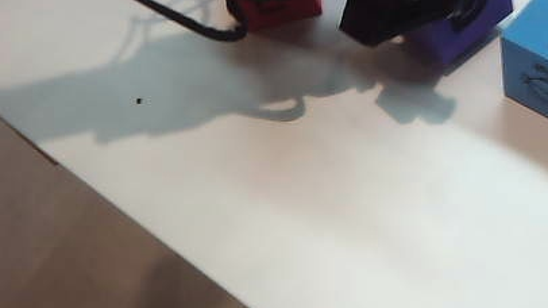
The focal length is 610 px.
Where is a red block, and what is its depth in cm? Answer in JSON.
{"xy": [262, 14], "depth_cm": 38.8}
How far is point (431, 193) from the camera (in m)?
0.327
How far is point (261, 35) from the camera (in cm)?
40.0
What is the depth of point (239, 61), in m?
0.397
